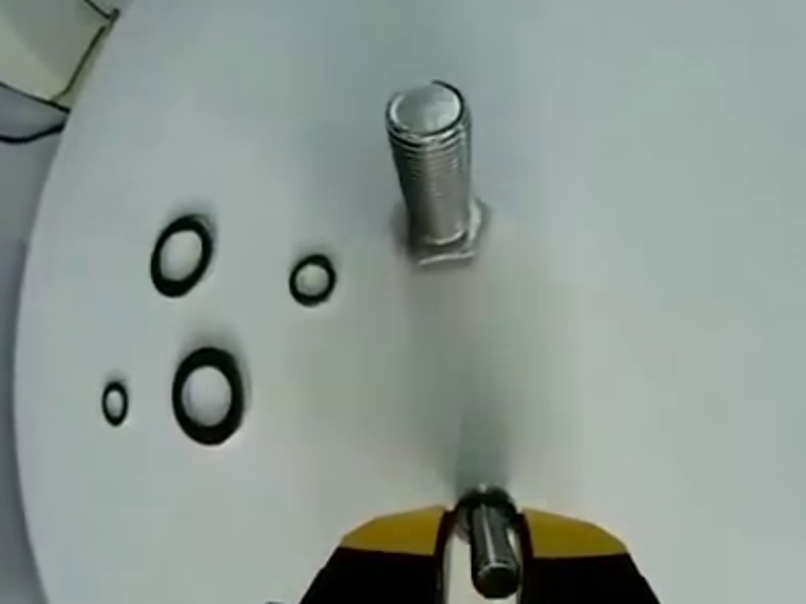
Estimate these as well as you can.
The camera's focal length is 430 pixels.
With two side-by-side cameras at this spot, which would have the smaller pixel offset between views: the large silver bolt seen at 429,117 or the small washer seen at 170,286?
the small washer

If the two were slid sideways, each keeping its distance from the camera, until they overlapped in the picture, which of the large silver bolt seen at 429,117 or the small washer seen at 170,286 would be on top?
the large silver bolt

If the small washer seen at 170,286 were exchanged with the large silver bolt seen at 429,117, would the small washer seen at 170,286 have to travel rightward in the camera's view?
yes

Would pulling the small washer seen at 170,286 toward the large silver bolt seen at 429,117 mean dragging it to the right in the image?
yes

